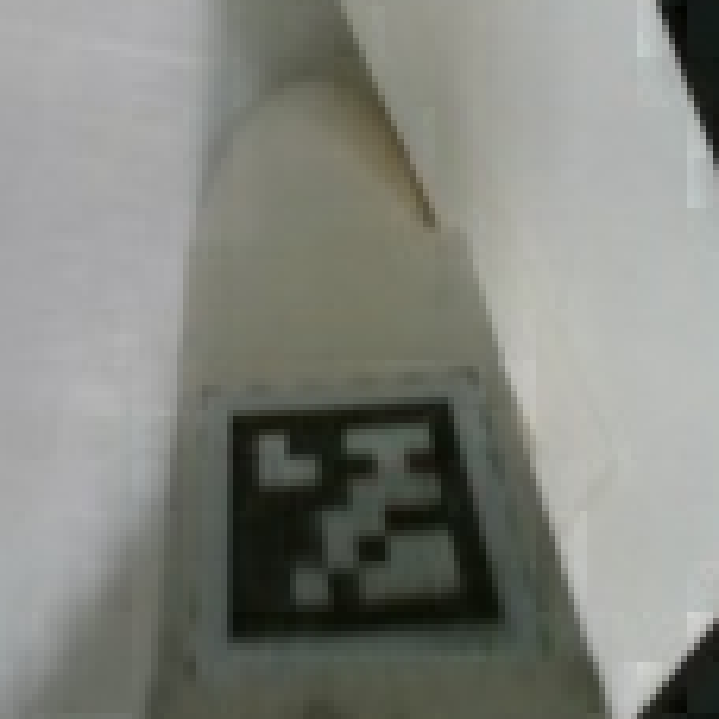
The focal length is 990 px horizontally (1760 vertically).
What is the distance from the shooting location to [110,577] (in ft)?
0.502

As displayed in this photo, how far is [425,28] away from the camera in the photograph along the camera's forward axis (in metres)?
0.110

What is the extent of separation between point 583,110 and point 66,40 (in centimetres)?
6.8

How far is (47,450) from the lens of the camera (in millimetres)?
147

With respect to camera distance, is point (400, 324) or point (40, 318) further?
point (40, 318)

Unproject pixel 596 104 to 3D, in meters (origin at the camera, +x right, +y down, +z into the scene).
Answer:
(0.027, -0.016, 0.115)

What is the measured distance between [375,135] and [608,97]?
0.096 ft

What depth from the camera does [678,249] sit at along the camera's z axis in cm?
12.1

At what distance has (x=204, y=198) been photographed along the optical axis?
0.134 meters

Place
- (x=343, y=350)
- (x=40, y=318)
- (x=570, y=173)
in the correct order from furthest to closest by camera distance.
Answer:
(x=40, y=318) > (x=570, y=173) > (x=343, y=350)

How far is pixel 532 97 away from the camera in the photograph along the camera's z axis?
0.113 metres

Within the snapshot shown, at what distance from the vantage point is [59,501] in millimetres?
149

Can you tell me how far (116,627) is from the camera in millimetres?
155

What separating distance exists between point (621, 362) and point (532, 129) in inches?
0.84

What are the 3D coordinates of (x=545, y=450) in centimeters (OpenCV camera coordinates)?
(2.3, 0.6, 12.5)

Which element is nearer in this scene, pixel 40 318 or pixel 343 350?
pixel 343 350

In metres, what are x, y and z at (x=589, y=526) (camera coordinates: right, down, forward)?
(0.029, 0.012, 0.129)

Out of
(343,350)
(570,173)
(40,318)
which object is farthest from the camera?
(40,318)

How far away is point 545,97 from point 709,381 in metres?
0.031

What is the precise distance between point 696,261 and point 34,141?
86mm

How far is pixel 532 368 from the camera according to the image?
122 millimetres
